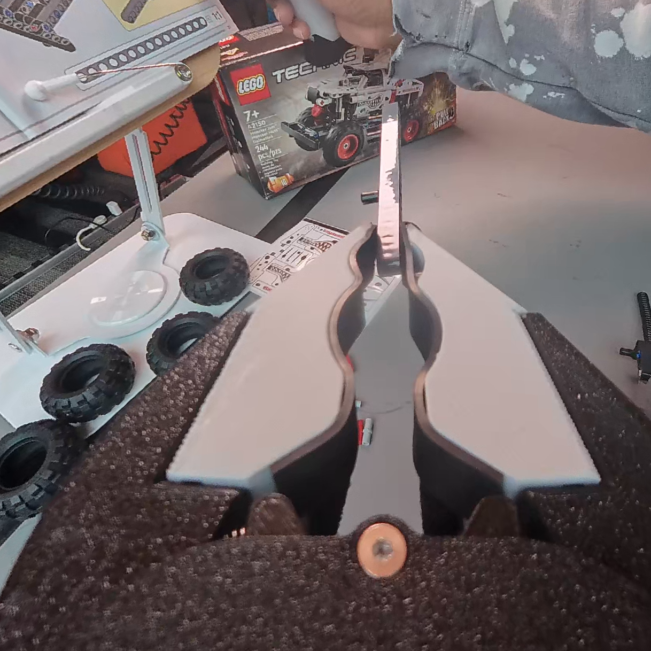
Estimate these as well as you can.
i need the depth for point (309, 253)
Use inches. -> About 16 inches from the camera.
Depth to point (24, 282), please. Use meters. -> That's 1.62 meters.
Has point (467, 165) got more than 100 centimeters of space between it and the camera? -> no
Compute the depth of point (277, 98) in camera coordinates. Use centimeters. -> Approximately 40 centimeters.
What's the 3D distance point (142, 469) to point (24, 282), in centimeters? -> The distance is about 183 centimeters.
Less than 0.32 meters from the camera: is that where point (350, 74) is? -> no
